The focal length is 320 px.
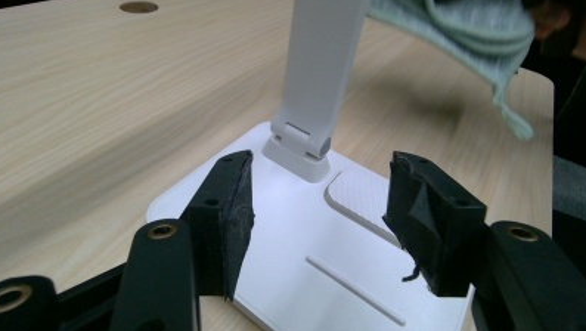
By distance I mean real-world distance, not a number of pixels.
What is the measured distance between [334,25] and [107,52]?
281mm

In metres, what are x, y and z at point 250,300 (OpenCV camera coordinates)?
(-0.020, 0.064, 0.153)

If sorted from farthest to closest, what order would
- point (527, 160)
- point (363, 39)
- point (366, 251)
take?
point (363, 39) → point (527, 160) → point (366, 251)

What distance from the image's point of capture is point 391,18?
24.2cm

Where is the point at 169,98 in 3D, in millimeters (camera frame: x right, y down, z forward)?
(-111, -60, 286)

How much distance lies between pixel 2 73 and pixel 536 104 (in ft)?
1.793

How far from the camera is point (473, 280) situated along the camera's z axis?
77 millimetres

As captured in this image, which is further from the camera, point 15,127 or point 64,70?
point 64,70

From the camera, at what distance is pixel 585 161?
3.904ft

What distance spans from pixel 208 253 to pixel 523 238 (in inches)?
2.71

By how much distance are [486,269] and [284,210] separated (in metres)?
0.129

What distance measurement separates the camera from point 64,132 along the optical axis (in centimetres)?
23.8

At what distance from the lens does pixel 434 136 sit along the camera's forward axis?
0.960 ft

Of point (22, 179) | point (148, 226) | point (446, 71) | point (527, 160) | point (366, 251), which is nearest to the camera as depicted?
point (148, 226)

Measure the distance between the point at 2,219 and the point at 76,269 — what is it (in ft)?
0.195

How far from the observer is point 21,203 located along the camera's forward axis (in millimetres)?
190

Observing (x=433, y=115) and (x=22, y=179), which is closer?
(x=22, y=179)

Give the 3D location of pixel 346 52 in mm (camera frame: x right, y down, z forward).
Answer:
(27, -57, 161)

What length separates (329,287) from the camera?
0.160 metres

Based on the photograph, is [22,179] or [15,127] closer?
[22,179]

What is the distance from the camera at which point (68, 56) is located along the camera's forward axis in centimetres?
31.6

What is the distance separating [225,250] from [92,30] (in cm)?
40.1

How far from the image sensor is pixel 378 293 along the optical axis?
0.525ft
